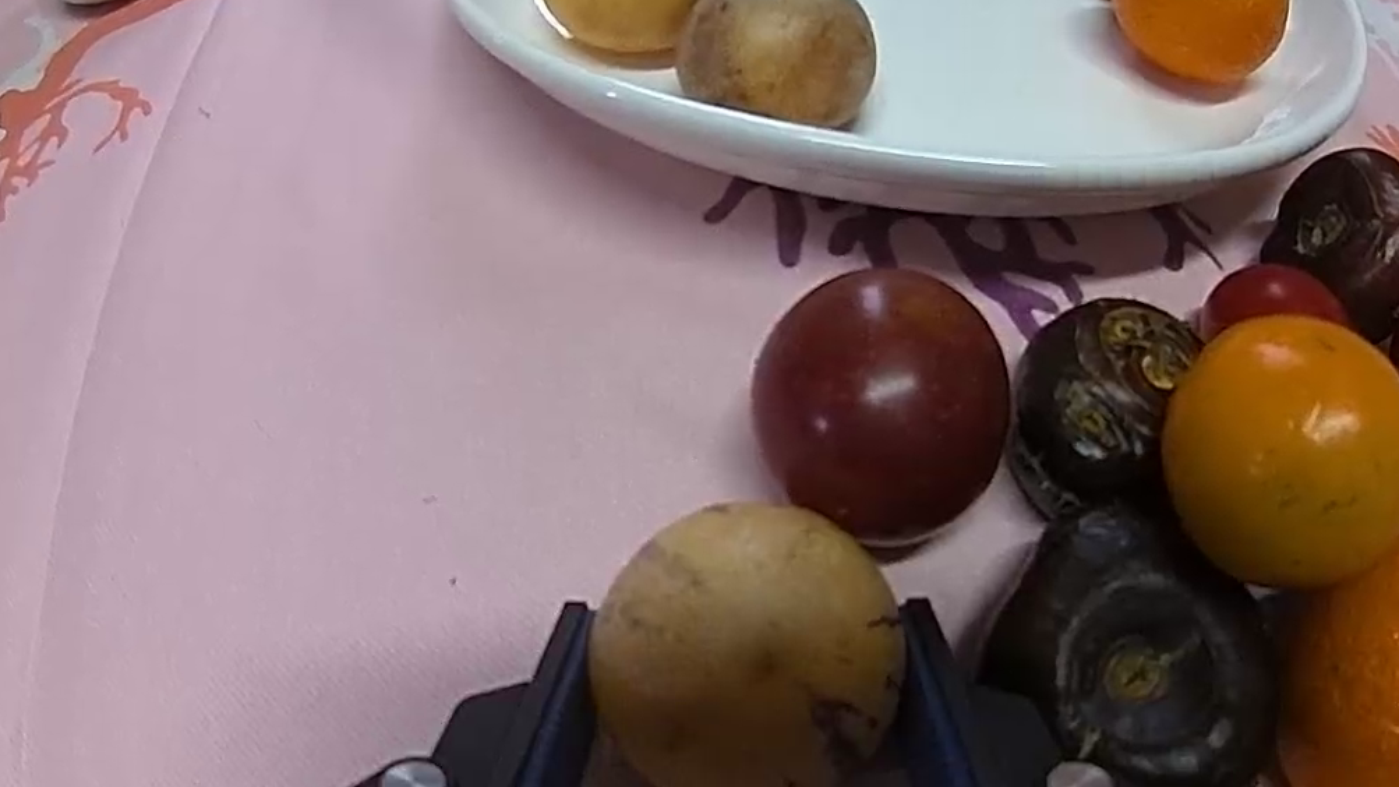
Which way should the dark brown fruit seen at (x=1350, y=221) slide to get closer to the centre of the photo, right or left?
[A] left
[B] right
[A]
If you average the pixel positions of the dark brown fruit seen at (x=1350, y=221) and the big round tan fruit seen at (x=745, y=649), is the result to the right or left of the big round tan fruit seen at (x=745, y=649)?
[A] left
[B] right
[B]
